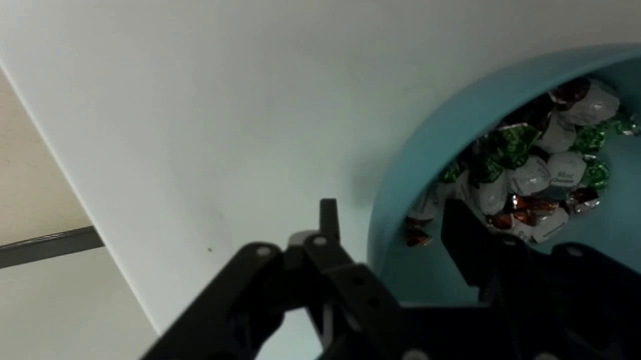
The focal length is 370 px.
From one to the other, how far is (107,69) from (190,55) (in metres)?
0.032

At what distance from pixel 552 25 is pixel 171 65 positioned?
0.172 m

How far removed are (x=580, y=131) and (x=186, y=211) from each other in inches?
7.79

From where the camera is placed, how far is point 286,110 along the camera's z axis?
168 mm

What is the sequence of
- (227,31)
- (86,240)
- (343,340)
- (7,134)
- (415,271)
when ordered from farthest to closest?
(86,240), (7,134), (415,271), (227,31), (343,340)

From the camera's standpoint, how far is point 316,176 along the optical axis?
18.7cm

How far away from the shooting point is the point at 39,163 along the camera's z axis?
107.4 cm

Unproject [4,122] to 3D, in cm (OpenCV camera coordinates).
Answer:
(-86.8, -16.0, 100.2)

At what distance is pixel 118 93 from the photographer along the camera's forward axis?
0.150 metres

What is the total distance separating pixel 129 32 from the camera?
141 mm

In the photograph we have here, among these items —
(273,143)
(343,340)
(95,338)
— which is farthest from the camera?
(95,338)

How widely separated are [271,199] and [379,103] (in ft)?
0.237

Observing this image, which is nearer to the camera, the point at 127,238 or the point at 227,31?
the point at 227,31

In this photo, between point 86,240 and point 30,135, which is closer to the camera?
point 30,135

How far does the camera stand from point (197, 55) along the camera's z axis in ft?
0.491

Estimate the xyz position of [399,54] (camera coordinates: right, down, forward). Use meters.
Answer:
(0.034, -0.057, 0.165)

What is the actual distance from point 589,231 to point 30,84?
10.69 inches

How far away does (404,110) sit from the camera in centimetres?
17.8

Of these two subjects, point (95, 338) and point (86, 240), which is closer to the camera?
point (95, 338)

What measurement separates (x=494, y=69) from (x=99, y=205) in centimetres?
19.6

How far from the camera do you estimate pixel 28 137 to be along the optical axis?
1034mm

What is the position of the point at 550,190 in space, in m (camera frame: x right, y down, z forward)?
(0.117, 0.005, 0.189)

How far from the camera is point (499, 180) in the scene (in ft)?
0.604
